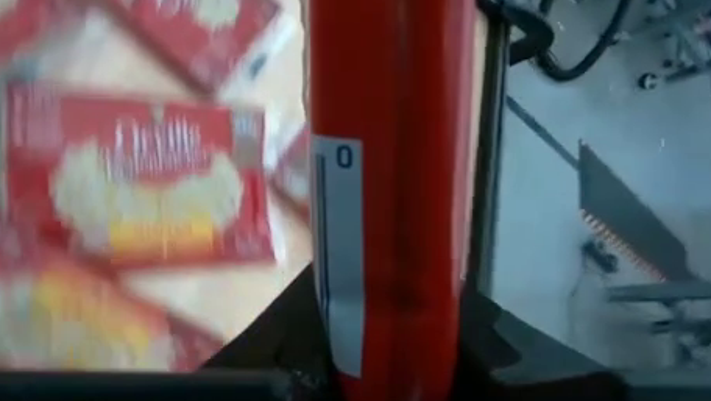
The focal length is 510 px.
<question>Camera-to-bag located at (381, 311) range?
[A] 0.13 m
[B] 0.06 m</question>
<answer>[B] 0.06 m</answer>
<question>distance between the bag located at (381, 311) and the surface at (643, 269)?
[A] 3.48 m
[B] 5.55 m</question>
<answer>[A] 3.48 m</answer>
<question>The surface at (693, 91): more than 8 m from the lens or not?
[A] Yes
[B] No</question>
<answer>[B] No</answer>
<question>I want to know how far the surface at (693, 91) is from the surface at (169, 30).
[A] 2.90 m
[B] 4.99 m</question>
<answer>[B] 4.99 m</answer>
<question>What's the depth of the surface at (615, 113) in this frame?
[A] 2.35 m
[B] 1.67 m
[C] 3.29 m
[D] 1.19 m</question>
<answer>[C] 3.29 m</answer>
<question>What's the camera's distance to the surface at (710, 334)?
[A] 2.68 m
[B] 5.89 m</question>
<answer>[A] 2.68 m</answer>
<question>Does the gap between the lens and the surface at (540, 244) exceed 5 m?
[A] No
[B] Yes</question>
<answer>[A] No</answer>
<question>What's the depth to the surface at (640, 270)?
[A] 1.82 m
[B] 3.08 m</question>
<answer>[B] 3.08 m</answer>
